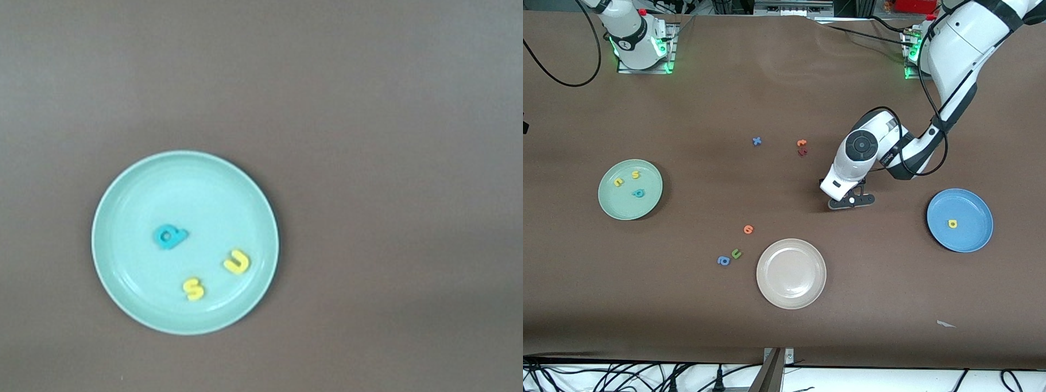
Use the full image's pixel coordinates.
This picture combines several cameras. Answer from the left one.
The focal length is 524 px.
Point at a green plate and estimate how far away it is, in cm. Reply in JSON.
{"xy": [126, 289], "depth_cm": 57.9}
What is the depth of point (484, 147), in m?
0.557
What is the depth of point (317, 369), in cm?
60.6
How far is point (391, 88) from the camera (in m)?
0.547
